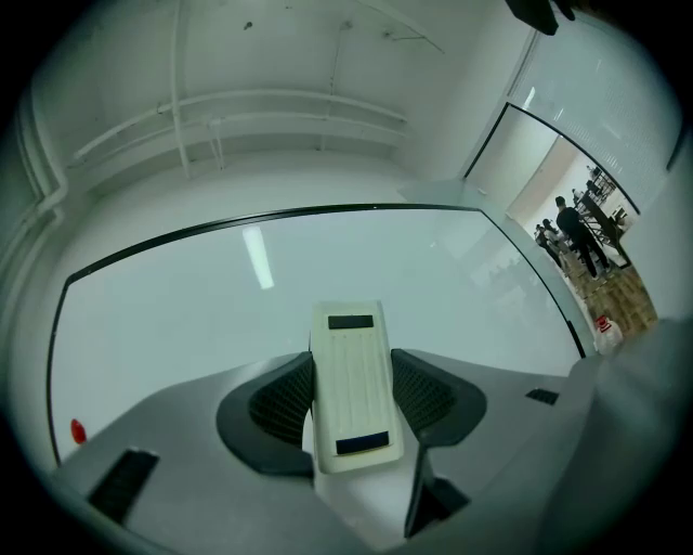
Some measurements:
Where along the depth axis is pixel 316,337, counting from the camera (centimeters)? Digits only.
9.8
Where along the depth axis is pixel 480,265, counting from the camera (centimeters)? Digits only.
29.6
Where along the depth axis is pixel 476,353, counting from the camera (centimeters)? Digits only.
17.4
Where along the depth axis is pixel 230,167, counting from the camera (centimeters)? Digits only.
101.6
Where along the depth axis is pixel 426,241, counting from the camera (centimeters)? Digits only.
28.6
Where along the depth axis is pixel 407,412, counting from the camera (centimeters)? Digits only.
6.9
